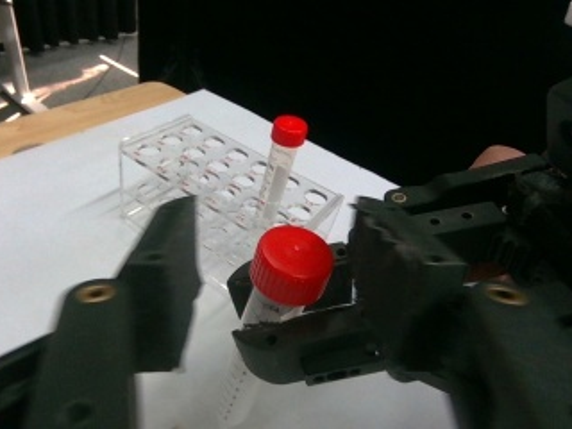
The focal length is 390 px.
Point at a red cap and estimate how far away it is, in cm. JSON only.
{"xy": [294, 261], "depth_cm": 10.0}
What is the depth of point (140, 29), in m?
1.362
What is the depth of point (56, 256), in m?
0.291
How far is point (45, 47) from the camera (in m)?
2.057
